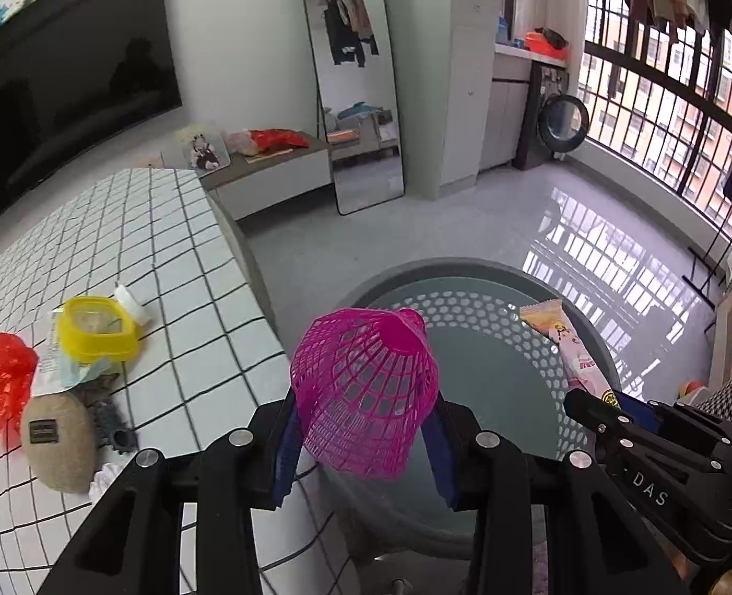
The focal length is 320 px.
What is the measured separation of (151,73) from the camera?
0.796 m

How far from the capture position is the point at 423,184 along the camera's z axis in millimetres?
1677

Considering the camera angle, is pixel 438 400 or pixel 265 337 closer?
pixel 438 400

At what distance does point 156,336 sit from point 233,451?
0.196 m

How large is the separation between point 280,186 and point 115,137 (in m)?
0.797

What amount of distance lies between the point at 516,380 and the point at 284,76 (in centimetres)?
148.5

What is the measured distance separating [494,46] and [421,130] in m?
0.633

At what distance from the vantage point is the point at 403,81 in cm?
133.4

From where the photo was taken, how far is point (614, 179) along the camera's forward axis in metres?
1.906

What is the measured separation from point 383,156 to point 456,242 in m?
0.588

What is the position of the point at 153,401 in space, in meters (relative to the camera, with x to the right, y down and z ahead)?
(-0.146, 0.072, 0.176)

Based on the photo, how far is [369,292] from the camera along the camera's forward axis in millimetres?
277

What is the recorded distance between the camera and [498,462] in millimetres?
66

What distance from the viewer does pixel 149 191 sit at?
15.30 inches

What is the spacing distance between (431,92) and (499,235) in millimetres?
785

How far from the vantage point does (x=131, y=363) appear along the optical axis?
196mm

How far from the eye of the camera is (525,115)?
1.707 meters

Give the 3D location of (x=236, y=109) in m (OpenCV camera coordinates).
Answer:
(-0.572, -0.835, 1.160)

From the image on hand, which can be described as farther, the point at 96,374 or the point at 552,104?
the point at 552,104

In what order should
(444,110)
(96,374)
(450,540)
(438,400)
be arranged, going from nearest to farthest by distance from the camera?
(438,400)
(450,540)
(96,374)
(444,110)

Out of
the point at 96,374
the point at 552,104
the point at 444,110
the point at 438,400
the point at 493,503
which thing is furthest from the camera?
the point at 552,104

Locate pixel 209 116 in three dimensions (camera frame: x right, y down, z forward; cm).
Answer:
(-68.2, -78.7, 111.0)

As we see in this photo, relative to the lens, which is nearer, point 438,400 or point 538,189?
point 438,400
